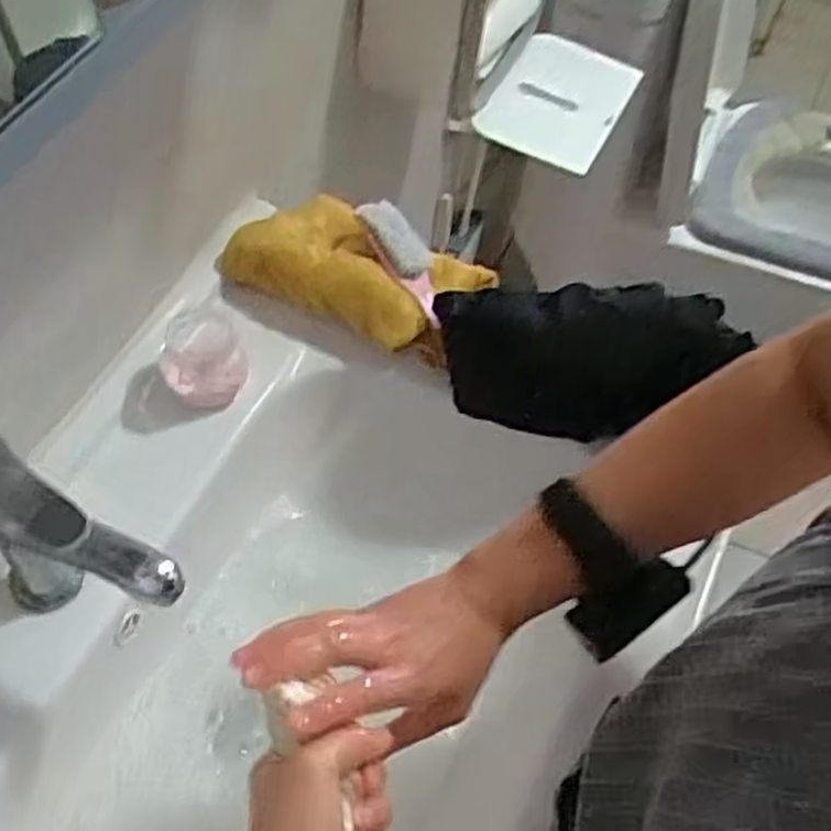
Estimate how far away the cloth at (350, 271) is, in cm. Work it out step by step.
Opposite edges: (218, 257), (441, 353)
Actual size ≈ 20.5 cm
Size in pixels = √((441 - 218)² + (353 - 257)²) = 243 px
Focal length ≈ 860 px
Depth = focal length · actual size / size in pixels = 860 · 20.5 / 243 = 72.6 cm
